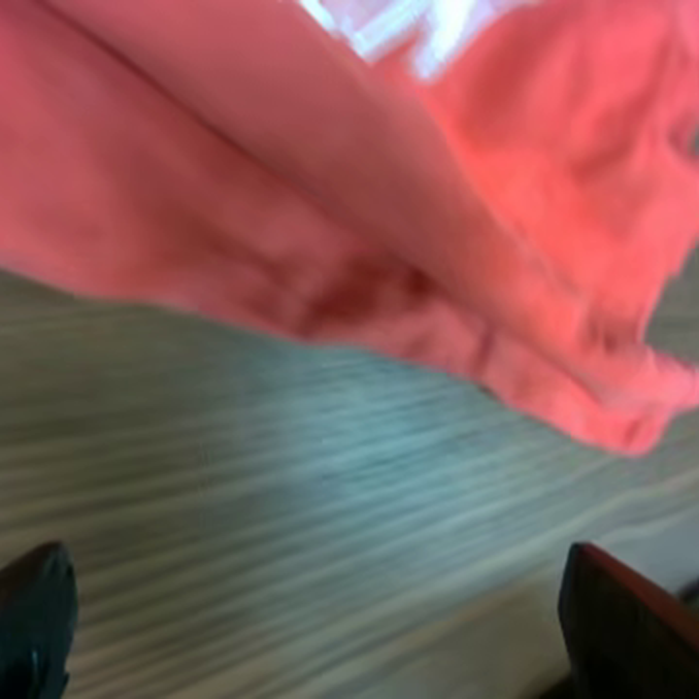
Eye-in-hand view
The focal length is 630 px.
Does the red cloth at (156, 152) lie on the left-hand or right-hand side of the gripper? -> The red cloth? left.
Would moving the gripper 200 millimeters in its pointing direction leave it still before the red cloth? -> Nope.
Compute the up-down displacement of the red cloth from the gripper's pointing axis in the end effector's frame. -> Offset is 50 millimeters up.
